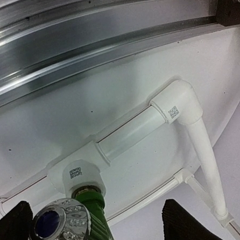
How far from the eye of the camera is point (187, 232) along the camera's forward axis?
67mm

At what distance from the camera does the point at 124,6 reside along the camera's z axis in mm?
104

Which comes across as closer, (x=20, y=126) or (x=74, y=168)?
(x=20, y=126)

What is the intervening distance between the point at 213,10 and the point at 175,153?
31.2 cm

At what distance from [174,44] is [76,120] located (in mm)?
121

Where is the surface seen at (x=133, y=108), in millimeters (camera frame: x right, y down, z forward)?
(15, -12, 204)

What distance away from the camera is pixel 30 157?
0.564ft

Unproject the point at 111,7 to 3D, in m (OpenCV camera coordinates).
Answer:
(-0.003, -0.069, 0.101)

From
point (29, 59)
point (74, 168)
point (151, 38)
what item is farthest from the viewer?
point (74, 168)

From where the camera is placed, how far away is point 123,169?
0.31m

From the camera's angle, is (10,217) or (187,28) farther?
(187,28)

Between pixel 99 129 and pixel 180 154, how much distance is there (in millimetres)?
291

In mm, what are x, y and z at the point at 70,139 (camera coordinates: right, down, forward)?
(-50, 20, 184)

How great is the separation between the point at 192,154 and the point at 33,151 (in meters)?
0.44

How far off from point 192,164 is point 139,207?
0.23 meters

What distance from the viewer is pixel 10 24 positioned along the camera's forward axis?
0.08m

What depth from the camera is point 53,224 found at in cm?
7.9

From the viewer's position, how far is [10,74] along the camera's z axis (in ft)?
0.32

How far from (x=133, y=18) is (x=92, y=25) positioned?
0.101 feet

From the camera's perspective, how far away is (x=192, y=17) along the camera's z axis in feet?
0.46

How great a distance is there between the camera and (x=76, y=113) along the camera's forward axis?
163mm

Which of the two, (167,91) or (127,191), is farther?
(127,191)

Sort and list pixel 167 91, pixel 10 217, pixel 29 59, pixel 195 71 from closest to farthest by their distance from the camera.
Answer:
pixel 10 217 → pixel 29 59 → pixel 167 91 → pixel 195 71
